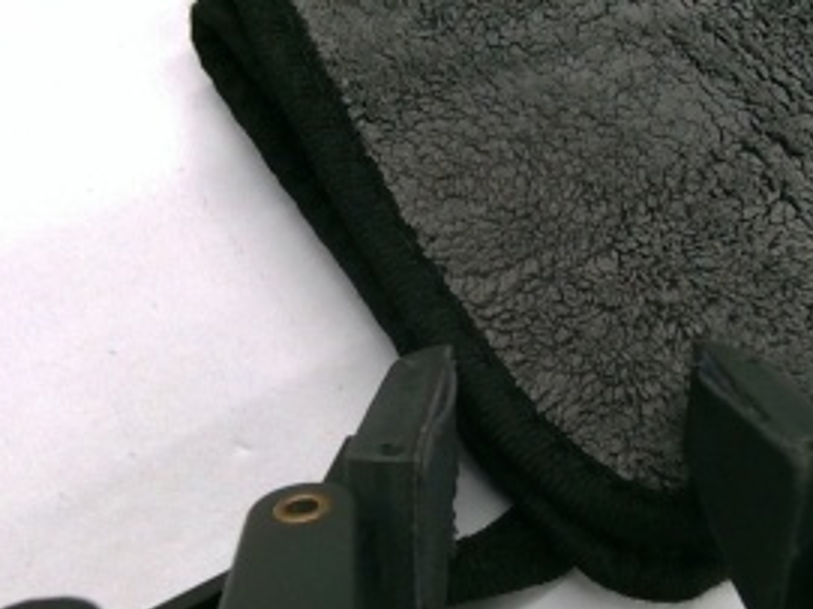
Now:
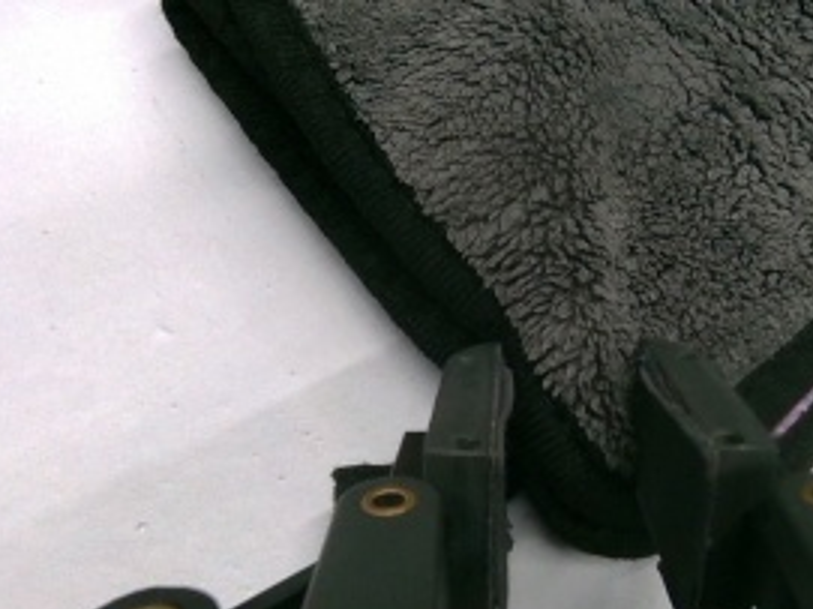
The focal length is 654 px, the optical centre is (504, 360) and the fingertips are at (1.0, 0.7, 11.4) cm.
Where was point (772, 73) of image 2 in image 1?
[802, 109]
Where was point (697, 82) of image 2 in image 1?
[728, 121]
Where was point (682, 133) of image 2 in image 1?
[717, 172]
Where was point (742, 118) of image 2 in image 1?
[773, 157]
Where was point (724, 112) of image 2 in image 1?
[755, 152]
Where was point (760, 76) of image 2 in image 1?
[790, 113]
